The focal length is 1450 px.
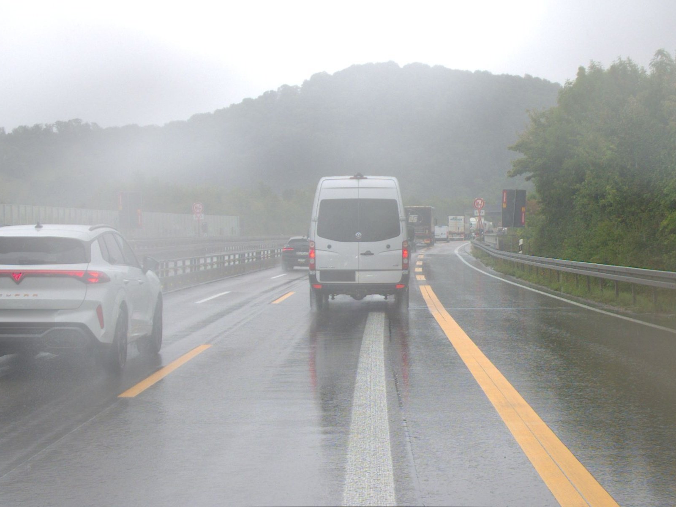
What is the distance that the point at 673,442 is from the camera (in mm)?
23503

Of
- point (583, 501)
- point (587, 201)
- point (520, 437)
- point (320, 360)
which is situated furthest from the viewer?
point (587, 201)

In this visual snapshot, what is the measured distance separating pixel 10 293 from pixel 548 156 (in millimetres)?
62733

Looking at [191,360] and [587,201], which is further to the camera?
[587,201]

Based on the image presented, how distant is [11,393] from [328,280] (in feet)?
45.4

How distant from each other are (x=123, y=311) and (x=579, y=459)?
19.8ft

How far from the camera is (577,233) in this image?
70.4 metres

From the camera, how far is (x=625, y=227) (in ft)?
176

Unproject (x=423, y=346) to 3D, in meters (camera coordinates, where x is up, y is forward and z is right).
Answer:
(-1.74, 27.28, 1.61)

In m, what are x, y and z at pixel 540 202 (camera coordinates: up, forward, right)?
(2.69, 76.15, 10.65)

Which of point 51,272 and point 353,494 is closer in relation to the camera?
point 353,494

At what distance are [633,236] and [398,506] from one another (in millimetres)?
45786

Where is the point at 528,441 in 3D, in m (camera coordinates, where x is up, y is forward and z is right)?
(-1.37, 10.55, 1.39)

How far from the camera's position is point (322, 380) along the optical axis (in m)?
27.3

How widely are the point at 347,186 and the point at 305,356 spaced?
3.28 m

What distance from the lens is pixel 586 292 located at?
1427 inches

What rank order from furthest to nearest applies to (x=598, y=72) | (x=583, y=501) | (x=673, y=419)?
(x=598, y=72) → (x=673, y=419) → (x=583, y=501)

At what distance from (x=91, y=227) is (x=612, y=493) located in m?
7.09

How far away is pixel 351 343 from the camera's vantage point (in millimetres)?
27389

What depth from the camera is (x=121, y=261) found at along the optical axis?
1417 cm

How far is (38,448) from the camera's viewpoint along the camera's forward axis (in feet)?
45.8

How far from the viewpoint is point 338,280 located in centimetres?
2725
